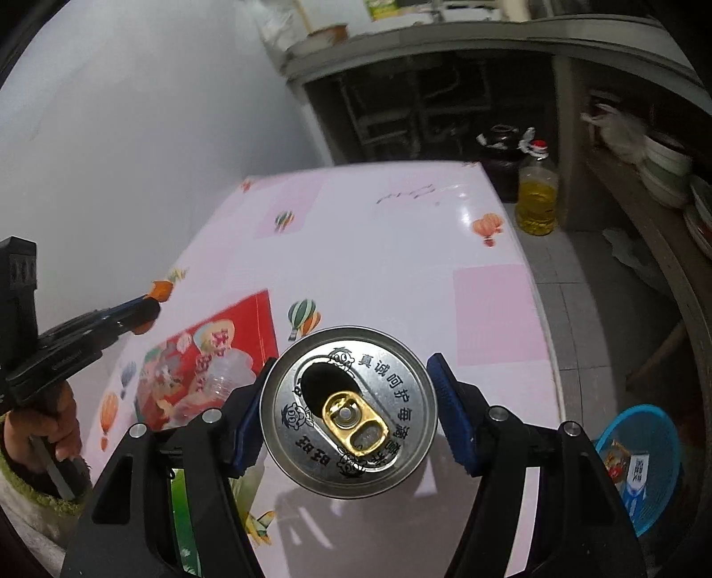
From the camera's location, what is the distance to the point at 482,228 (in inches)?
10.31

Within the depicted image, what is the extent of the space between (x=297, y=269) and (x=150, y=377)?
0.763 ft

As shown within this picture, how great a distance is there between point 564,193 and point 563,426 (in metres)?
1.034

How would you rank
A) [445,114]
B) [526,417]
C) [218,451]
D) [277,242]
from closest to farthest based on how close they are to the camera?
1. [218,451]
2. [526,417]
3. [277,242]
4. [445,114]

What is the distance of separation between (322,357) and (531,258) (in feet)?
3.077

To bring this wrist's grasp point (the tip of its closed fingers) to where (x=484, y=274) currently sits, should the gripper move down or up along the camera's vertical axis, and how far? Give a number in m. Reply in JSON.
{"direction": "up", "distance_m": 0.055}

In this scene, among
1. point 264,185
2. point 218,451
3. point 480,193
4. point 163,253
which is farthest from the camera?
point 264,185

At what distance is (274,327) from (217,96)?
2.353ft

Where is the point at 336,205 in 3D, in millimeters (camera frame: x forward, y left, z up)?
(382, 23, 130)

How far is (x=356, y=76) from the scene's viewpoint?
3.633ft

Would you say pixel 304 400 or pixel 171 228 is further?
pixel 171 228

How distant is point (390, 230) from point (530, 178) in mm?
783

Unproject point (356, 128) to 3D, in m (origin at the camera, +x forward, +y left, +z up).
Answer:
(1.348, -0.024, 0.946)

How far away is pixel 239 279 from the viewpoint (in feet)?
1.107

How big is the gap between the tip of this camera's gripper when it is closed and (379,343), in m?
0.044

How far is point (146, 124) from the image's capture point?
0.372 metres

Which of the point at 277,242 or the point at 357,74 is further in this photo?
the point at 357,74

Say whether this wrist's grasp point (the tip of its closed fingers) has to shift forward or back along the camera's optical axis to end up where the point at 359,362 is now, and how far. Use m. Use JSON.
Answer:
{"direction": "back", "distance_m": 0.042}

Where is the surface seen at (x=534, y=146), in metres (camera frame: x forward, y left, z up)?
(0.646, -0.592, 0.483)

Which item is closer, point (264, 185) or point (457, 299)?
point (457, 299)

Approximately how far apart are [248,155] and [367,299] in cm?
70.5

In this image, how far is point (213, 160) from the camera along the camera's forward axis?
1.913 ft

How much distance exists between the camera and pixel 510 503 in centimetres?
3.9

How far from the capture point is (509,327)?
18.3 cm

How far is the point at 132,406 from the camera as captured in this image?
0.806 ft

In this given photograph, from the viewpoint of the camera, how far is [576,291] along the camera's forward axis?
63.6cm

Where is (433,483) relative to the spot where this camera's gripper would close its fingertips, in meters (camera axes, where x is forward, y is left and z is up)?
(0.002, -0.048, -0.078)
